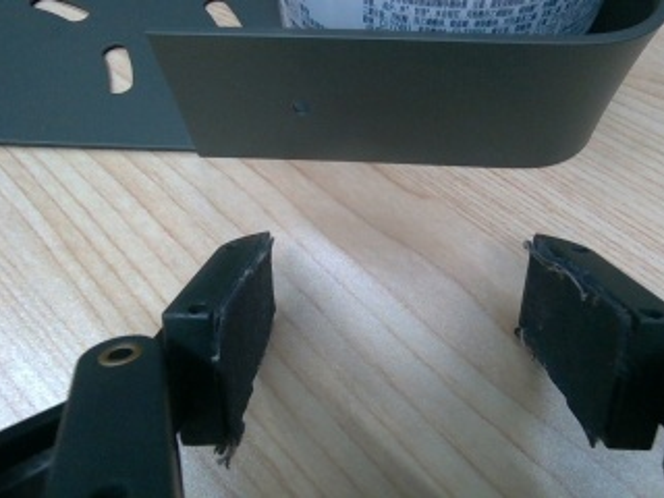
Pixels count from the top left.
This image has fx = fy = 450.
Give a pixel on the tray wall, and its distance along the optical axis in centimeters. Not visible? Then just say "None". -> 382,102, 11.1 centimetres
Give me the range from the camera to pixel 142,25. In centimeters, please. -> Maybe 16.6 centimetres.
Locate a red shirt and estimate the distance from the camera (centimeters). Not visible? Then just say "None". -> None
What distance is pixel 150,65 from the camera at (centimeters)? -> About 15.4 centimetres from the camera.
